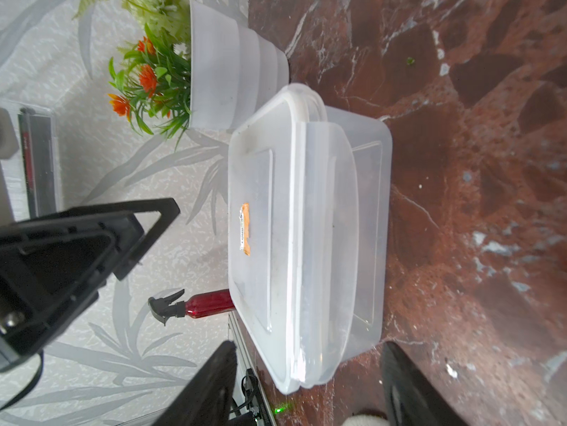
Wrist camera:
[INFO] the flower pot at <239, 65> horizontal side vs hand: Left.
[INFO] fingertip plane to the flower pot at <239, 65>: 24.2 cm.
